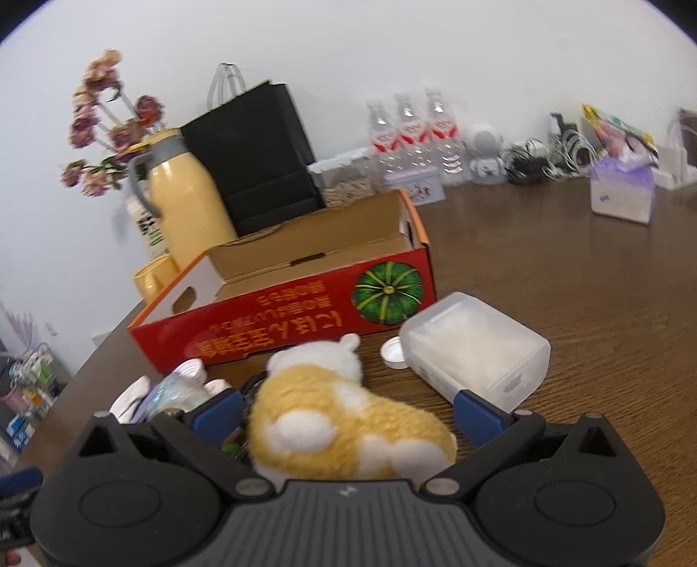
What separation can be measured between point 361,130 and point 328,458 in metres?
0.680

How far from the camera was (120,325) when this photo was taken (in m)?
0.575

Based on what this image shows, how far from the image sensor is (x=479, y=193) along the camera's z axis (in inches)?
21.72

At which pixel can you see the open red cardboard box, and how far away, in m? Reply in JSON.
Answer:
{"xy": [304, 314], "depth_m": 0.276}

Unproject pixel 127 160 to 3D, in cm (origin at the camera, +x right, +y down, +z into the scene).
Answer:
(-46.9, -32.9, 50.8)

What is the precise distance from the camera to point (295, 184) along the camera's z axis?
0.600 meters

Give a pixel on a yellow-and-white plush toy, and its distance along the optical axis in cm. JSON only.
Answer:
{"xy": [343, 423], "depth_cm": 13.0}

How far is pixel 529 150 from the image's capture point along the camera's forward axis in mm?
526

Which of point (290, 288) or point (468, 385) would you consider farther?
point (290, 288)

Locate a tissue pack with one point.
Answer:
[623, 196]

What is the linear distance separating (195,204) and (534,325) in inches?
22.14

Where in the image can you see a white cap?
(392, 351)

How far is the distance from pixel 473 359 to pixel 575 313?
0.129 metres

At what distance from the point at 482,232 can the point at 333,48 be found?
1.707 feet

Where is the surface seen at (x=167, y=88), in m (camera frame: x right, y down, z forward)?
(-0.463, -0.578, 0.574)

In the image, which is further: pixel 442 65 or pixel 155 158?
pixel 442 65

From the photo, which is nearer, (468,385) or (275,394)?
(275,394)

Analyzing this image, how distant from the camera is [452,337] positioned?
0.630 feet

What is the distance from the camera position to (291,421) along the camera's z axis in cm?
12.3

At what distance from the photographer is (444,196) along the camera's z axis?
0.566 metres

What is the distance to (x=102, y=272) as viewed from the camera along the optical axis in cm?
92.1

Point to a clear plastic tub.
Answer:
[474,353]
